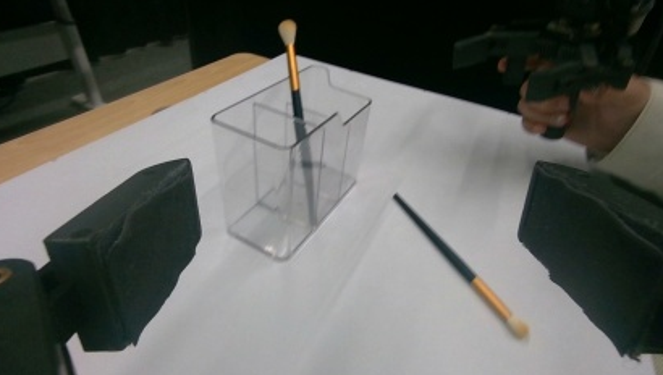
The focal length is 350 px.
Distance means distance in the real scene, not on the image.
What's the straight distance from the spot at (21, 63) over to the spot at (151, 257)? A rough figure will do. 1848 mm
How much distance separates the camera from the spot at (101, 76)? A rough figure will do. 1959 mm
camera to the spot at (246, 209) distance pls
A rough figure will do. 256 mm
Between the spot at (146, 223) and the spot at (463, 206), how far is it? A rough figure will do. 315 mm
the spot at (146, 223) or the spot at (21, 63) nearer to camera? the spot at (146, 223)
